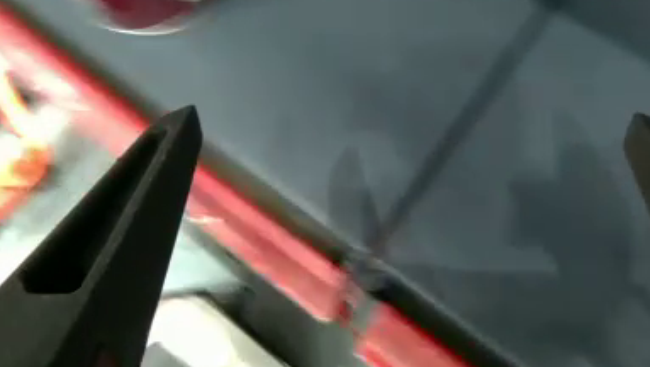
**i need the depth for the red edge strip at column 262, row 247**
9 in

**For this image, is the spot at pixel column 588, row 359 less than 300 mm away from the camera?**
Yes

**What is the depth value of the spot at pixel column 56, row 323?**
3 in

